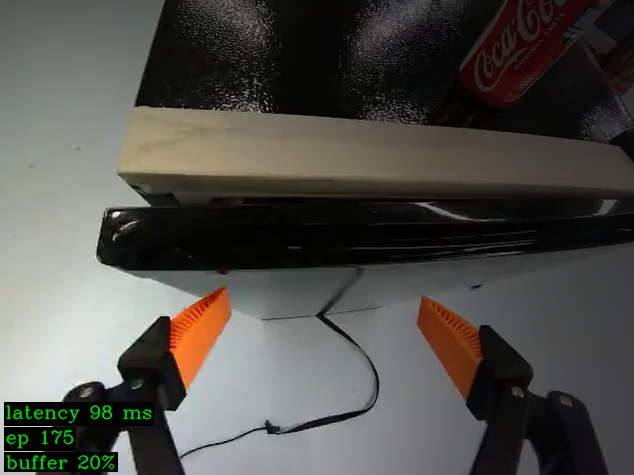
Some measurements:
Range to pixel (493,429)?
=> 8.2 cm
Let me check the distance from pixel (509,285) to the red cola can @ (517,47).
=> 122.4 cm
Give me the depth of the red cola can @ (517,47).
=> 15.8 cm
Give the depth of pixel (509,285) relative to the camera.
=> 105.3 cm
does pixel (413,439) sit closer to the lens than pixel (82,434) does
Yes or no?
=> no
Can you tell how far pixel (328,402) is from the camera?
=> 79.9 cm
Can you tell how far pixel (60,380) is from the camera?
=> 70.6 cm
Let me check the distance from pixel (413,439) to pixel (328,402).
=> 33.0 cm
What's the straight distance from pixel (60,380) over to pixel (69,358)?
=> 6.4 cm
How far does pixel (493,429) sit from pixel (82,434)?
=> 15.4 cm
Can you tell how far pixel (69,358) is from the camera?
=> 73.2 cm
